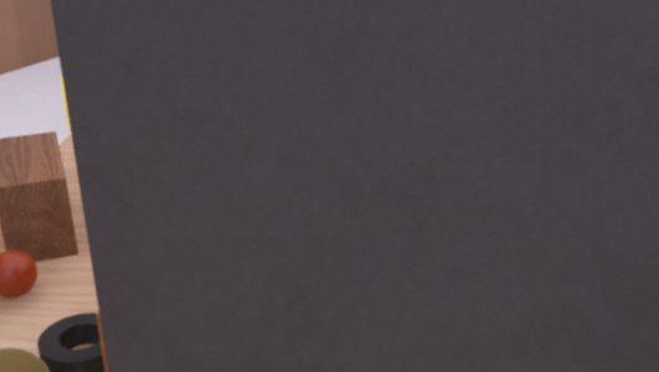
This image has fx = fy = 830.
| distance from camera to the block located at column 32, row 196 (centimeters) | 72.9 |
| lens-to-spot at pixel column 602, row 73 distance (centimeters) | 23.8 |
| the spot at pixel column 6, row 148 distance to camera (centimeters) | 79.1 |
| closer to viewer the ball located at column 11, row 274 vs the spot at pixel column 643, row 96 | spot at pixel column 643, row 96 |
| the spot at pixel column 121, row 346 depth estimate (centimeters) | 35.5 |
